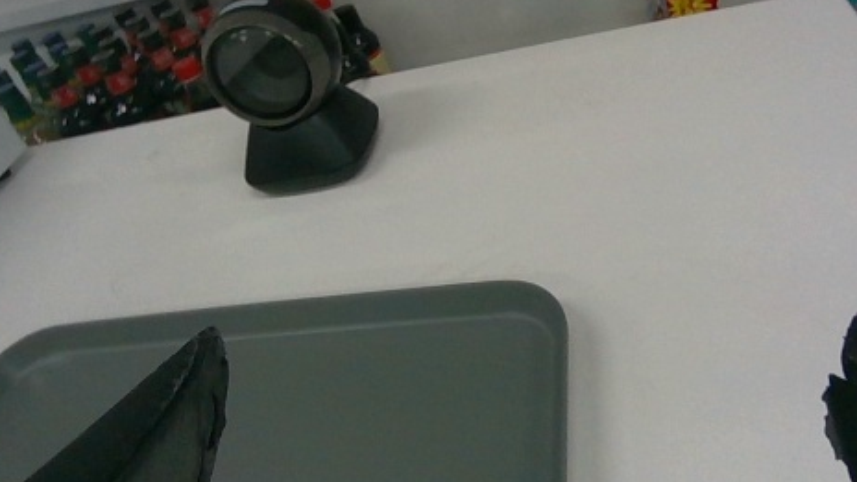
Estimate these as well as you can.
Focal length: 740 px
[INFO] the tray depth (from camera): 327mm
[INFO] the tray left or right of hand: left
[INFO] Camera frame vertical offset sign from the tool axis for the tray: down
